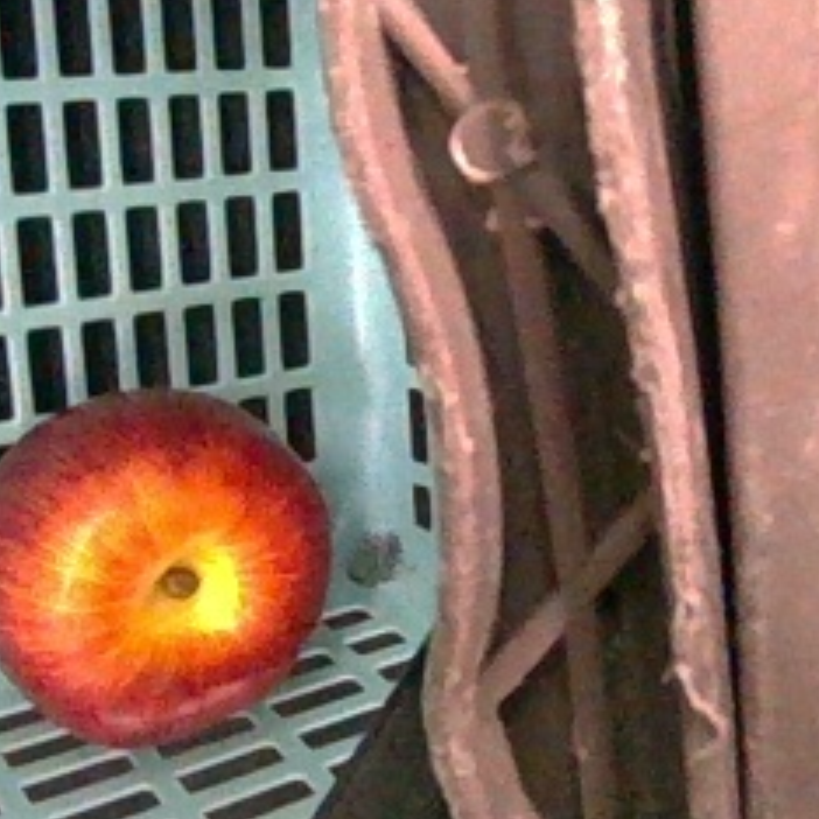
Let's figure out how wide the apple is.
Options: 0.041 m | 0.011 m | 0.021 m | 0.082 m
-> 0.082 m
